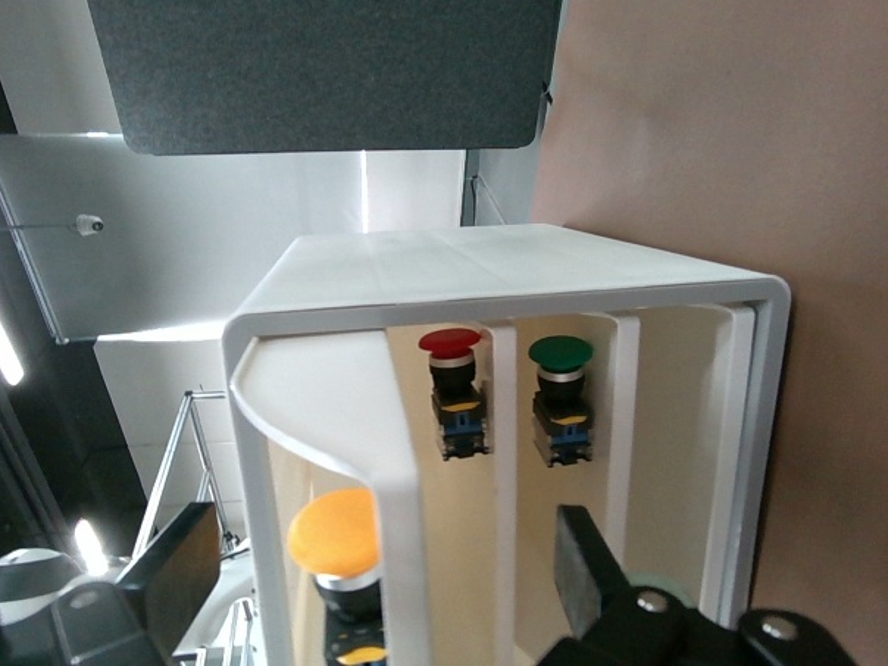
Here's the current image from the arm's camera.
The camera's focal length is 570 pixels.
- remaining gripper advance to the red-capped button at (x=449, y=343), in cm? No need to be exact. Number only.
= 18
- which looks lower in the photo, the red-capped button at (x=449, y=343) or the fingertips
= the fingertips
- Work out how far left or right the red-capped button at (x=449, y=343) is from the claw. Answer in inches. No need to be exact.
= 1 to the right
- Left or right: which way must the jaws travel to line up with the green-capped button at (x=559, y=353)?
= right
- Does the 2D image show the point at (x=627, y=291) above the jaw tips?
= yes
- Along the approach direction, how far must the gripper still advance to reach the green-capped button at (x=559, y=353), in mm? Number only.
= 188
